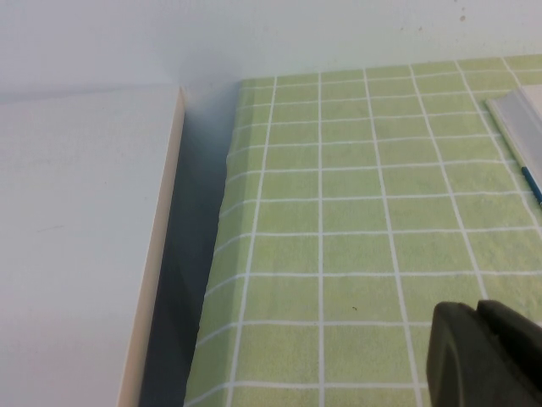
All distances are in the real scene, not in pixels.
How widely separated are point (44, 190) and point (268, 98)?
234 mm

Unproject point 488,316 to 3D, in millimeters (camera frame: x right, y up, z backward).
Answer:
(43, -21, -101)

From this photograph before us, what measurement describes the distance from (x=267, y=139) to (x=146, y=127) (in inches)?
5.68

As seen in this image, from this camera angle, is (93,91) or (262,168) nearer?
(262,168)

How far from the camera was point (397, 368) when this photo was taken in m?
0.273

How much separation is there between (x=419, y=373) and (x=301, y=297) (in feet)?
0.266

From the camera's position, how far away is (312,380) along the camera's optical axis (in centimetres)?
27.4

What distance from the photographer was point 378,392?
26.4cm

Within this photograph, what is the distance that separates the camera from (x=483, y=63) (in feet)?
1.784

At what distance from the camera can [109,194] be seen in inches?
17.66

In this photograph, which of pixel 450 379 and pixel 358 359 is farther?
pixel 358 359

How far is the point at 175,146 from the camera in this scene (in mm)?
523

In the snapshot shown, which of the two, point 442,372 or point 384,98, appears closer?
point 442,372

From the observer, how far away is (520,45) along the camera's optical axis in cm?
55.0

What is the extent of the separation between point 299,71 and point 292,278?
12.34 inches

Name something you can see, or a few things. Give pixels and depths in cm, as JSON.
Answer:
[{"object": "smooth white panel", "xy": [80, 247], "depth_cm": 39.8}]

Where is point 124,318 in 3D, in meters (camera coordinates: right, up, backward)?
(-0.095, -0.071, -0.338)

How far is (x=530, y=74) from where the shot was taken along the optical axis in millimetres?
517
